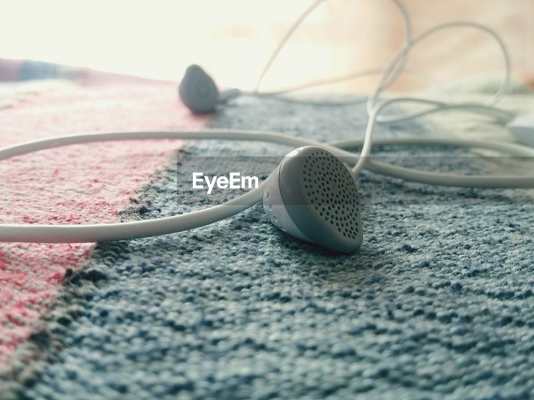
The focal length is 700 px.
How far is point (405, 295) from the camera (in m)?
0.093
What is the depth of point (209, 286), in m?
0.092
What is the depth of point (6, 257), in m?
0.097
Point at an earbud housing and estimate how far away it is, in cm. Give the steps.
Position in the image: (315, 200)
Edges: (283, 158), (357, 249)
Size in pixels = √((357 - 283)² + (249 - 158)²) = 117 px
Real size ≈ 1.7 cm
Distance from the camera = focal length × real size / size in pixels = 700 × 1.7 / 117 = 10.2 cm
